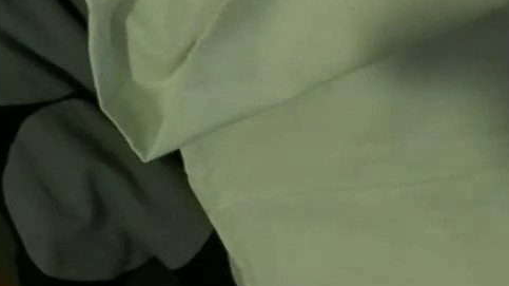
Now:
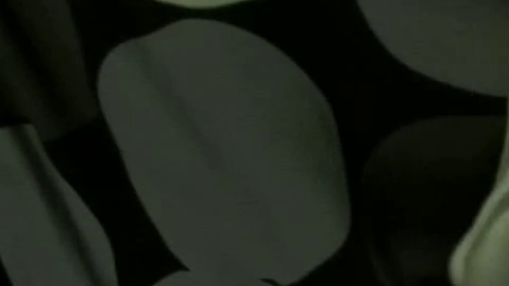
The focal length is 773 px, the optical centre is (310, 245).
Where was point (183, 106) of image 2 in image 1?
out of view
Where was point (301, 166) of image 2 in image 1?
out of view
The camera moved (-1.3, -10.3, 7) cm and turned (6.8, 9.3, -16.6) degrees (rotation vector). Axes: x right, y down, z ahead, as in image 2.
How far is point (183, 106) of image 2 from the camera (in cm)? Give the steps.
In image 1: out of view, so can't triangulate
Depth by eye ~ 25.8 cm
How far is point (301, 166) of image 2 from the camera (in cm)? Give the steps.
In image 1: out of view, so can't triangulate
Depth by eye ~ 25.0 cm
